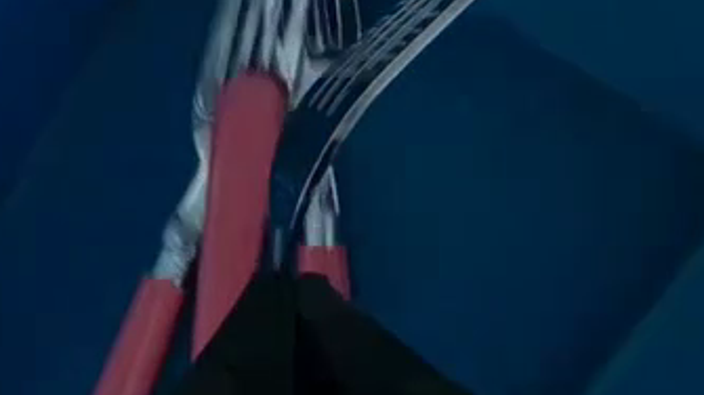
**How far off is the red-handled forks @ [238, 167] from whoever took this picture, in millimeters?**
approximately 187 mm

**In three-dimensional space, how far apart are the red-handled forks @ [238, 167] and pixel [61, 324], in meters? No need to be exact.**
approximately 0.07 m

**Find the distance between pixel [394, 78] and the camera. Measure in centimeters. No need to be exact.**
approximately 19 cm

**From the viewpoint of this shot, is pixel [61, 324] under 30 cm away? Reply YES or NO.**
YES

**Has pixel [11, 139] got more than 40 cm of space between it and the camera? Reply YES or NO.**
NO

